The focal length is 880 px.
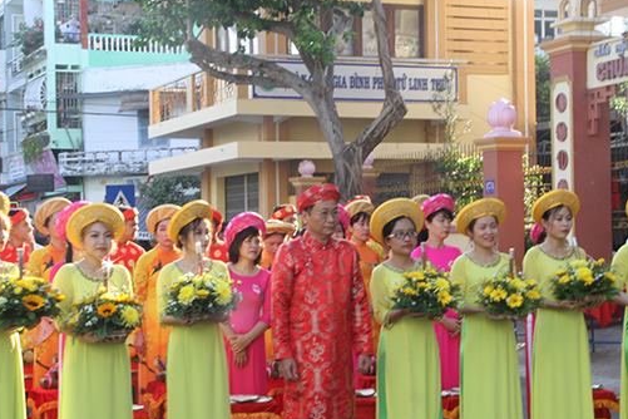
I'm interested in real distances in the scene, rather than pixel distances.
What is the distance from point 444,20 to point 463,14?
63cm

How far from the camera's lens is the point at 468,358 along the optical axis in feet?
19.3

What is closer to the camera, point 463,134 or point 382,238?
point 382,238

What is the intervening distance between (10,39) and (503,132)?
30750 millimetres

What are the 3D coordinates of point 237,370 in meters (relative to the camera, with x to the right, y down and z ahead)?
(-0.59, 1.25, 6.79)

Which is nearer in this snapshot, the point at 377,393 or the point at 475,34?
the point at 377,393

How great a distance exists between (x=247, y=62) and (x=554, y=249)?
9.71 meters

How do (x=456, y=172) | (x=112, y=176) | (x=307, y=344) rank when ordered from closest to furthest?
(x=307, y=344), (x=456, y=172), (x=112, y=176)

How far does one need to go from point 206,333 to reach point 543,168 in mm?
10191

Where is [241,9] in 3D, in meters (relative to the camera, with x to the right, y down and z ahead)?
(-1.20, -3.28, 14.55)

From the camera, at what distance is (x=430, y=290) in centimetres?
555

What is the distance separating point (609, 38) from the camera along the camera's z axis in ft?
41.2

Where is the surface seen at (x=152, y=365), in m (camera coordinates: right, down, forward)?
(-1.43, 1.38, 7.73)

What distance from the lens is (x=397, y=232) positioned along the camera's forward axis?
6.05 metres

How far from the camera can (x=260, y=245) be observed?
6837 millimetres

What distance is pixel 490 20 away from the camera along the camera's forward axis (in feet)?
72.9

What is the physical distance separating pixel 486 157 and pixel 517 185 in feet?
2.04

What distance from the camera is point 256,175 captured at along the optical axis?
72.4 ft

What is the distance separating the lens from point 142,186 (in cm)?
2979

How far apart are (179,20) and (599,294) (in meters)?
10.6

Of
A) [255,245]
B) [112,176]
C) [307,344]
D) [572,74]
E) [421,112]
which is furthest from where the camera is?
[112,176]

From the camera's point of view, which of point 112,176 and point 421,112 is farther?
point 112,176

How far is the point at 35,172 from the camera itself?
35.6 m
